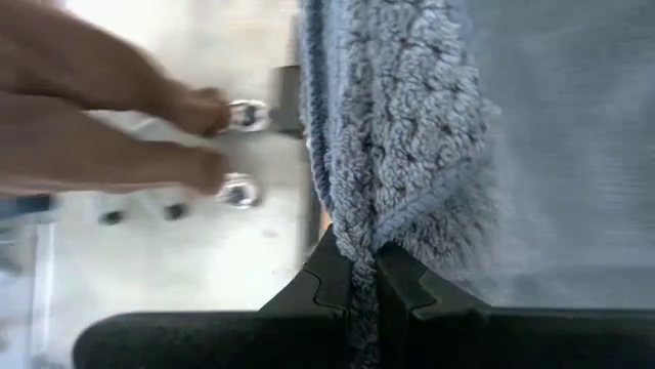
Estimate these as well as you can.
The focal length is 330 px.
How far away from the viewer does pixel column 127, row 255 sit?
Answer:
Pixel column 127, row 255 sits about 347 mm away.
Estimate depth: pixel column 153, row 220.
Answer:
It's about 331 mm away.
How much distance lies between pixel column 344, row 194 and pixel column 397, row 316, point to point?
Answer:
Roughly 34 mm.
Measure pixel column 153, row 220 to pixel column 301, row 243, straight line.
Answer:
Somewhere around 166 mm.
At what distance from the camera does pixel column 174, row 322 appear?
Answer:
Roughly 34 mm from the viewpoint.
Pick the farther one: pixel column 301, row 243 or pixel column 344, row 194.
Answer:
The farther one is pixel column 301, row 243.
